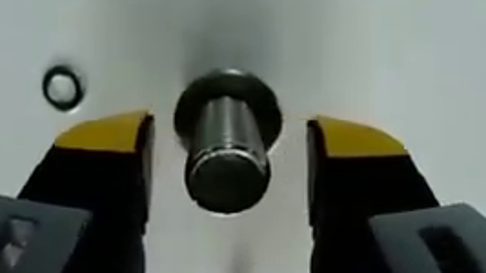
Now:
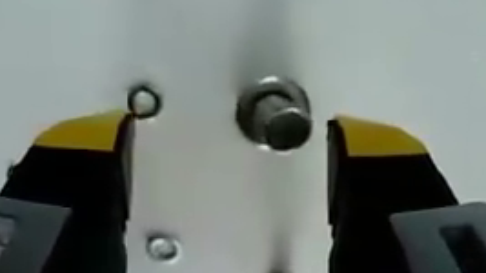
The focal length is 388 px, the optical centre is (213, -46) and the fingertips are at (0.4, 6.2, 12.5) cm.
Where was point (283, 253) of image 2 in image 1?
out of view
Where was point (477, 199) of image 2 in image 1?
[459, 201]
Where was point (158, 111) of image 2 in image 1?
[81, 97]
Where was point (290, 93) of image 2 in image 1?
[252, 91]
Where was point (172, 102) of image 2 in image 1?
[101, 91]
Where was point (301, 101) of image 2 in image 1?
[266, 99]
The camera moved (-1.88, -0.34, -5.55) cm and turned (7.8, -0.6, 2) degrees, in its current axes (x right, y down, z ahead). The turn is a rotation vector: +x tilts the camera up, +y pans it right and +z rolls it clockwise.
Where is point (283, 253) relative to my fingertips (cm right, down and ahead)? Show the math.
In image 1: out of view, so can't triangulate
Estimated depth ≈ 16.2 cm
Right of the camera ≈ 3.8 cm
Down from the camera ≈ 16.3 cm
From the fingertips = (right, down, depth) - fingertips = (3.8, 16.3, 16.2) - (0.4, 6.2, 12.5) = (3.4, 10.1, 3.7) cm
Between the fingers? no
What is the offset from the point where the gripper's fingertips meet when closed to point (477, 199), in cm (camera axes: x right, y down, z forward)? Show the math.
In image 1: (459, 201)
Lens distortion: too large to triangulate
Estimated depth ≈ 16.1 cm
Right of the camera ≈ 16.4 cm
Down from the camera ≈ 15.2 cm
From the fingertips = (right, down, depth) - fingertips = (16.4, 15.2, 16.1) - (0.4, 6.2, 12.5) = (16.0, 9.0, 3.6) cm
Between the fingers? no
